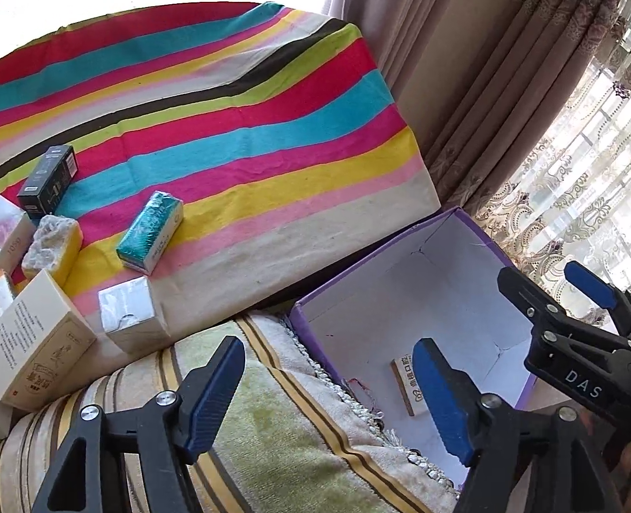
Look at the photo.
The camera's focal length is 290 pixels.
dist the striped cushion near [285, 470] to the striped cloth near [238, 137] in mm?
362 mm.
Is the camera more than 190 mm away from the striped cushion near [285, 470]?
No.
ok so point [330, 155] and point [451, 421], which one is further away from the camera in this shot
Point [330, 155].
